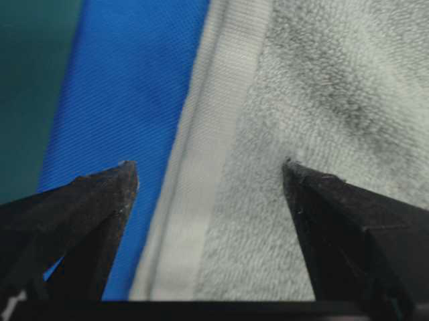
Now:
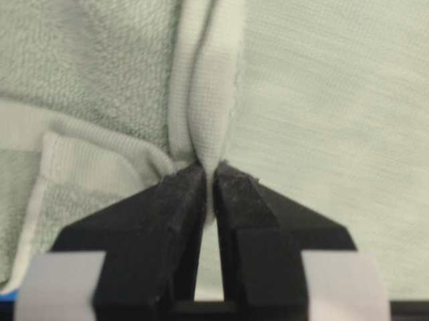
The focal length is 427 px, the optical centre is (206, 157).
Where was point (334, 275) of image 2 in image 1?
moved
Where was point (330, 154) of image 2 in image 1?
out of view
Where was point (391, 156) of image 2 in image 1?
out of view
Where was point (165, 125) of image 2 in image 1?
out of view
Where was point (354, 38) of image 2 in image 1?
out of view
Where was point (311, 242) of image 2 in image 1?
on the gripper
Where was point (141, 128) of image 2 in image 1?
out of view
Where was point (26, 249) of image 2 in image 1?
out of view
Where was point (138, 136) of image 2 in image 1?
out of view
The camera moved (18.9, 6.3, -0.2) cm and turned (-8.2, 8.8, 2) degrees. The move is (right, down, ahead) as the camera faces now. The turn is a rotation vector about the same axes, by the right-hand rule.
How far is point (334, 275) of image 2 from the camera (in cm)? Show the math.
Match in image 1: it moved, so can't triangulate
Depth ≈ 7.0 cm
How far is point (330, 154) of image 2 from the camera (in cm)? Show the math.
Match in image 1: out of view, so can't triangulate
Depth ≈ 18.0 cm
